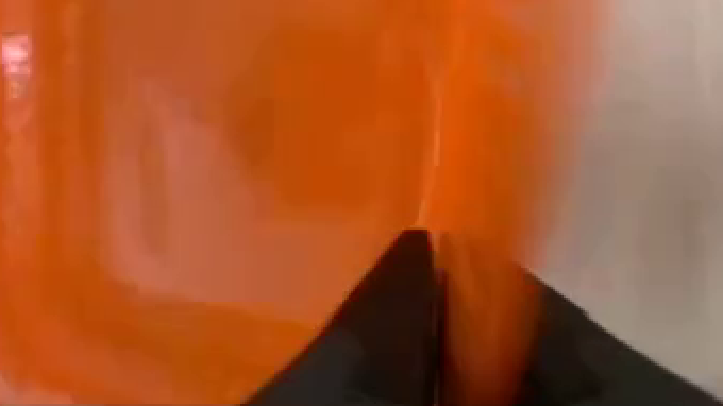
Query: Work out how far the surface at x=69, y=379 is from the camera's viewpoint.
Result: 15.2 centimetres, roughly.
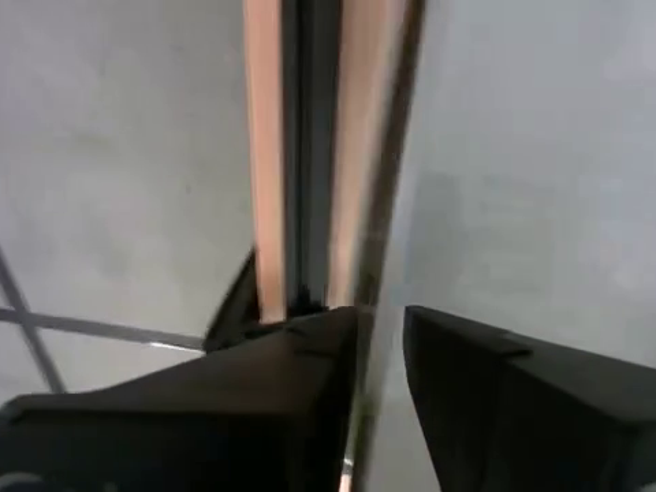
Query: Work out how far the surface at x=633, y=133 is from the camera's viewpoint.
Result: 15.9 centimetres, roughly.
